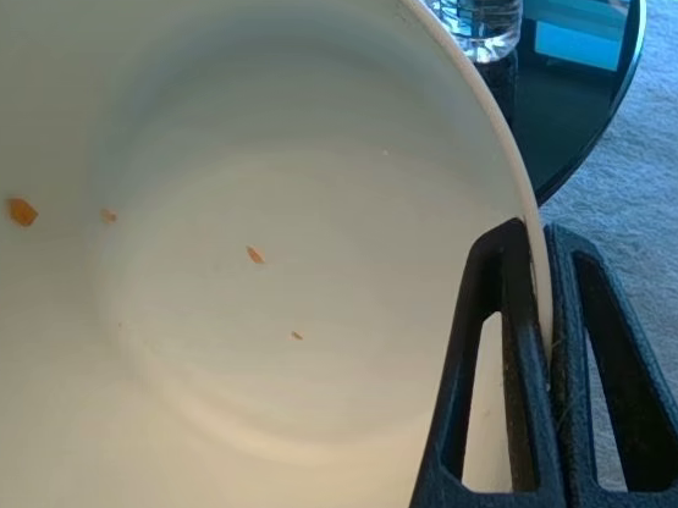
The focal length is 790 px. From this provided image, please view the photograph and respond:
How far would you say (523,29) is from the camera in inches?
26.30

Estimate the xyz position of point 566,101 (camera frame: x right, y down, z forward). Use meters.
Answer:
(0.176, -0.118, 0.595)

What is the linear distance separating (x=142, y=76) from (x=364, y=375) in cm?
7.7

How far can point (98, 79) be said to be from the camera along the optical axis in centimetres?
16.5

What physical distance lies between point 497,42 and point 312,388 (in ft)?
1.63

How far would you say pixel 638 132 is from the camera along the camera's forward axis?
1196mm

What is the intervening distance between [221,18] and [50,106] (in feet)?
0.13

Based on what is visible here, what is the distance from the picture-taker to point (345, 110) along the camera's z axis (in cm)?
16.0

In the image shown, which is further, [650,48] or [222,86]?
[650,48]

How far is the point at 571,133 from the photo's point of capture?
57.1cm

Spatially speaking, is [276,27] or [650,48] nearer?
[276,27]

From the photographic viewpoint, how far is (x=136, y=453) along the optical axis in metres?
0.18

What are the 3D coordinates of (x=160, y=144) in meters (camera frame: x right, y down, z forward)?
(-0.037, -0.023, 0.176)

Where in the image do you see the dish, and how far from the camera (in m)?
(176, 260), 0.185 m

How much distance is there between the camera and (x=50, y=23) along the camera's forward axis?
5.97 inches

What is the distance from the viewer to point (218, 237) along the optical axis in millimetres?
181

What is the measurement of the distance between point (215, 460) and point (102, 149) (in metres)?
0.07

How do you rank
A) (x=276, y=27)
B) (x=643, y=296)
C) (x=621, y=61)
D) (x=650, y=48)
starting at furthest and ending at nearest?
1. (x=650, y=48)
2. (x=643, y=296)
3. (x=621, y=61)
4. (x=276, y=27)
